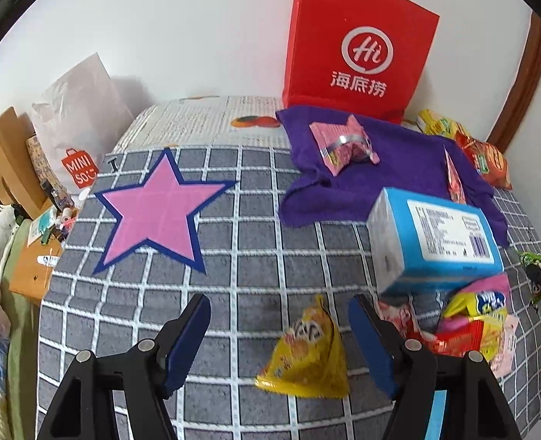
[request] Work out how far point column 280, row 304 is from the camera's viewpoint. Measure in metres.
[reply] approximately 0.19 m
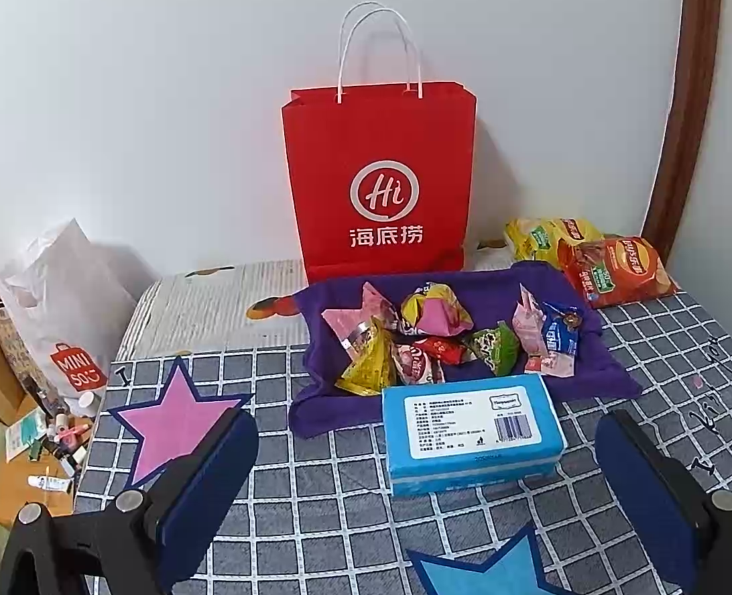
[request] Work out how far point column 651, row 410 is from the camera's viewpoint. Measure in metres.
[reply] approximately 0.38 m
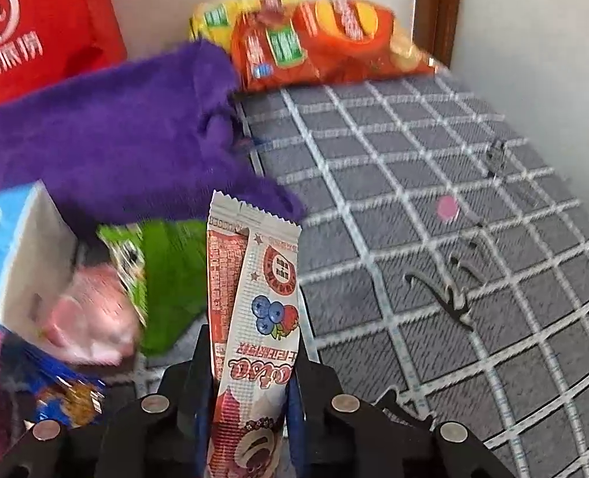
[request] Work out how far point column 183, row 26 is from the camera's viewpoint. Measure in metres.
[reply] approximately 0.42 m
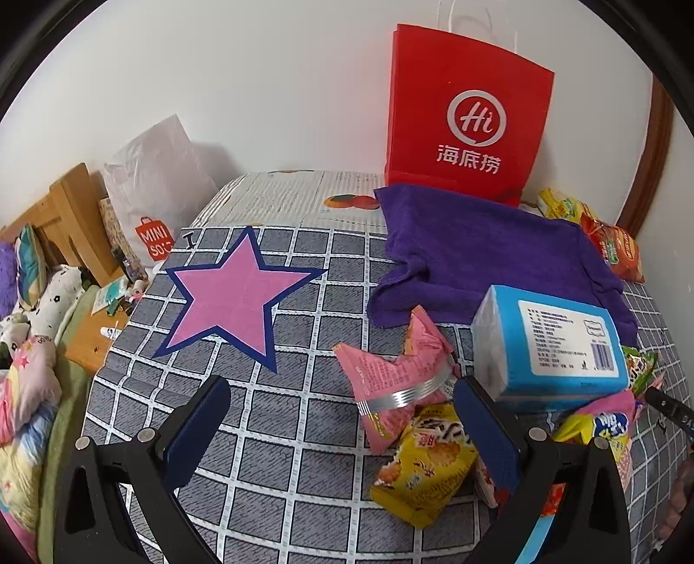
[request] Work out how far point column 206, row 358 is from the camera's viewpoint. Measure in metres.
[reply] approximately 0.21 m
